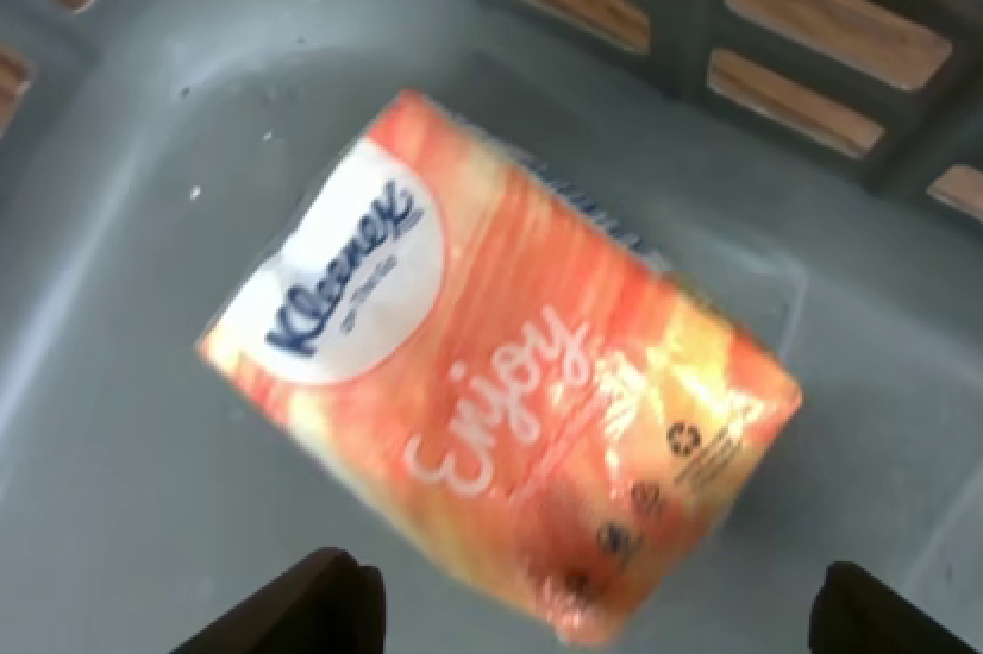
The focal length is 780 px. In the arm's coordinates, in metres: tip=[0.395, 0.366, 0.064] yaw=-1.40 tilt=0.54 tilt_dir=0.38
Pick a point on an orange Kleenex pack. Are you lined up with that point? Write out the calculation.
Orange Kleenex pack: at (515, 386)
Where the gripper would land: (591, 571)
Offset right in the image ≈ -0.011 m
Offset up in the image ≈ 0.026 m
Image right, in the arm's axes = (cos(yaw), sin(yaw)) = (cos(-1.40), sin(-1.40)) = (0.170, -0.985)
Image up, in the arm's axes = (-sin(yaw), cos(yaw)) = (0.985, 0.170)
Move = offset right · image right + offset up · image up = -0.011 · (0.170, -0.985) + 0.026 · (0.985, 0.170) = (0.024, 0.015) m
Goal = tip + move = (0.395, 0.366) + (0.024, 0.015) = (0.419, 0.381) m
Distance to move = √(0.024² + 0.015²) = 0.028 m
Lined up (within 0.02 m)? 0.028 ≥ 0.02, so no
